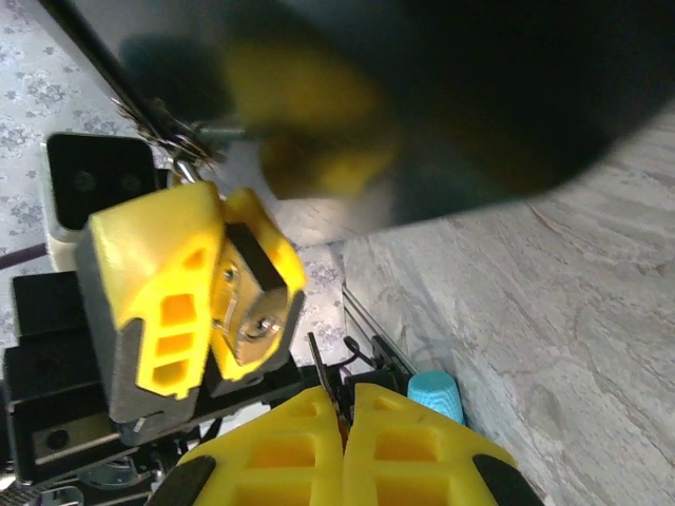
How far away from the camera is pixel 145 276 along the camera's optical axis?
92mm

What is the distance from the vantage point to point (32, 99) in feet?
1.950

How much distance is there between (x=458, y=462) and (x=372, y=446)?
1.4 centimetres

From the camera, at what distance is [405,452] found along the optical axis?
73 millimetres

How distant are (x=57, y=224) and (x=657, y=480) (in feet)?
0.828

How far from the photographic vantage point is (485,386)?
291 millimetres

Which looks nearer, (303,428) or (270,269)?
(303,428)

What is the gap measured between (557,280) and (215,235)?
175 mm

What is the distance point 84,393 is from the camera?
0.131 m

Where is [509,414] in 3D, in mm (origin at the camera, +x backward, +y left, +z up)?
(-264, -110, -105)

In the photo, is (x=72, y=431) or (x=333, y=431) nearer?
(x=333, y=431)

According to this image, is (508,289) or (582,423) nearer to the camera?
(582,423)

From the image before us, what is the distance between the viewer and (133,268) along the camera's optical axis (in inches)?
3.66

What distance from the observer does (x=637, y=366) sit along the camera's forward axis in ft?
0.543

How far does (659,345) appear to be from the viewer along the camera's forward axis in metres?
0.154

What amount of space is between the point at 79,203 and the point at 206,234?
85mm

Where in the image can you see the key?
(322, 369)

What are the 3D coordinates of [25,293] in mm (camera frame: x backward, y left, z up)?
(-138, 106, -14)
